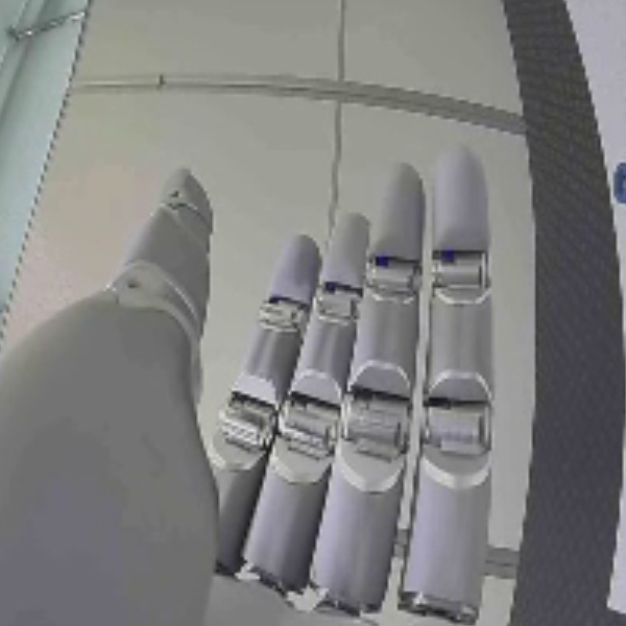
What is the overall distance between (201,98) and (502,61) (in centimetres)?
81.5

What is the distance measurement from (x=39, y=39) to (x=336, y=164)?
5.683 ft

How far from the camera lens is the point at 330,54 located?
109.4 centimetres

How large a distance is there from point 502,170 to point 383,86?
0.33 meters

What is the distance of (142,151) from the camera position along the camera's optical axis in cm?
108.7

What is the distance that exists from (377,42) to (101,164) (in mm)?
816

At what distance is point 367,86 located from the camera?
106.7 cm

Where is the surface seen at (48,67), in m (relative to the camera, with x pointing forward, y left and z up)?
(1.618, 1.175, 0.972)

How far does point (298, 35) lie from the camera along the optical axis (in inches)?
43.86

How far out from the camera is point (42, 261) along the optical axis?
1.04 m

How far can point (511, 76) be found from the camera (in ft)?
3.38

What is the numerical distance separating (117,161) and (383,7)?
2.715ft

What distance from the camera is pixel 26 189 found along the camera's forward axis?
1.48 m

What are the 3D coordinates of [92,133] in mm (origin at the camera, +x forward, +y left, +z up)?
(1120, 636, 450)

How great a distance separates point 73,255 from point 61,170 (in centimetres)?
25.3

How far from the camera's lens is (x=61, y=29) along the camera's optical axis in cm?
166.0

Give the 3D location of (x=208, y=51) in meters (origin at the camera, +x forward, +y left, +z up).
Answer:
(1.132, 0.268, 0.610)

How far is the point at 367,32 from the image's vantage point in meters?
1.10
